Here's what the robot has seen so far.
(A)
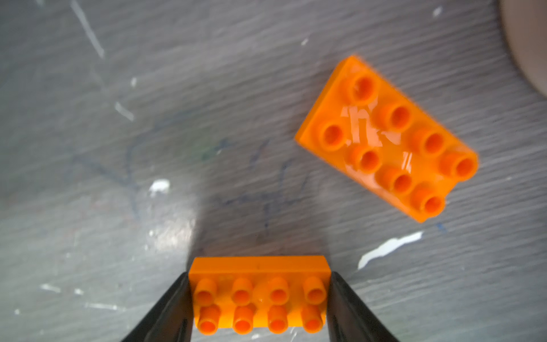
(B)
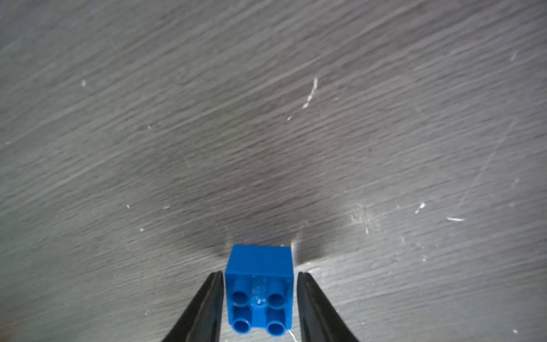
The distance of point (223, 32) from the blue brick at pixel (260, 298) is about 10.7 centimetres.
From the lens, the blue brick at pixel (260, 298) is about 8.7 centimetres away.
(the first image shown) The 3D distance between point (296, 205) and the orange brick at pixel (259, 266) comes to 3.0 centimetres.
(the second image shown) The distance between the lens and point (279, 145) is 8.6 centimetres.
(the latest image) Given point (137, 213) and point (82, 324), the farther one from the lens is point (82, 324).
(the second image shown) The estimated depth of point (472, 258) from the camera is 9.2 centimetres.
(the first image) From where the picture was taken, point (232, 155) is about 7.6 centimetres away.
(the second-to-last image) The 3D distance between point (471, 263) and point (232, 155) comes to 12.4 centimetres.
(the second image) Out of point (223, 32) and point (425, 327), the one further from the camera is point (425, 327).
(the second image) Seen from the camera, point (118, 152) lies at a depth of 9.4 centimetres.
